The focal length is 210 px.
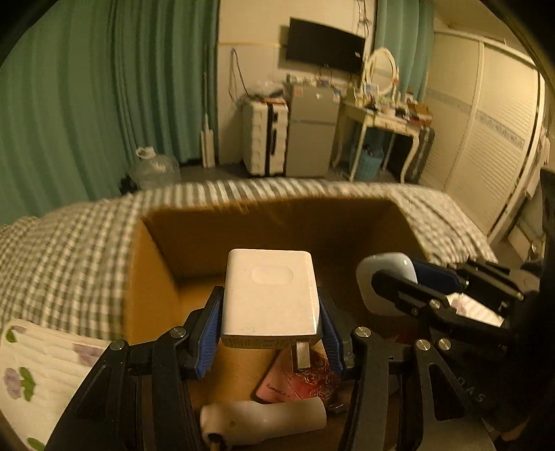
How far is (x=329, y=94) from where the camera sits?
1.31 metres

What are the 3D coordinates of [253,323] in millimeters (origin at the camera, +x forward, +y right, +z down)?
(92, -7, 39)

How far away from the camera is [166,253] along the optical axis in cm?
16.5

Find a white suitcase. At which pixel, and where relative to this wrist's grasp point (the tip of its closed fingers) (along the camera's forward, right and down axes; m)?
[264,139], offset (1.324, -0.036, -0.756)

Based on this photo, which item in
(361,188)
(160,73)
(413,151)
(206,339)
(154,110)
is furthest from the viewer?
(413,151)

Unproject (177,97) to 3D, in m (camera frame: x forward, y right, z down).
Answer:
(1.431, -0.788, -1.207)

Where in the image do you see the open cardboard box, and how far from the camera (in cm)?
[153, 264], 14.1 cm

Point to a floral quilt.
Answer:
(31,375)

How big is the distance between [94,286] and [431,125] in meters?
2.72

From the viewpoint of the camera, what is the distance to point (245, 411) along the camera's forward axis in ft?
0.42

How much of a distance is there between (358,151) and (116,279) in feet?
6.19

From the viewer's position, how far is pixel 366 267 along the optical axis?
0.455 feet

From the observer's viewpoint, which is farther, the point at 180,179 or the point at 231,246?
the point at 180,179

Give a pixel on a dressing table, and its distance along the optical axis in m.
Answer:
(382,121), 1.415 m

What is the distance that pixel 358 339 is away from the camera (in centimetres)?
7.3

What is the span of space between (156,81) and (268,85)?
0.97 meters

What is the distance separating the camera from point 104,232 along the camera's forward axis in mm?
252

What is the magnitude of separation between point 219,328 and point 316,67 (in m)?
2.07

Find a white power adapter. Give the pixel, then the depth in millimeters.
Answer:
(271, 295), 102 millimeters

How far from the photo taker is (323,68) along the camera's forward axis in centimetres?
141.1

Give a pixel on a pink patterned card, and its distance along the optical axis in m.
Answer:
[298,378], 0.164 m

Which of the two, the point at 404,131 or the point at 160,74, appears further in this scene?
the point at 404,131

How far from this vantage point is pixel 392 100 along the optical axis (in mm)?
1551
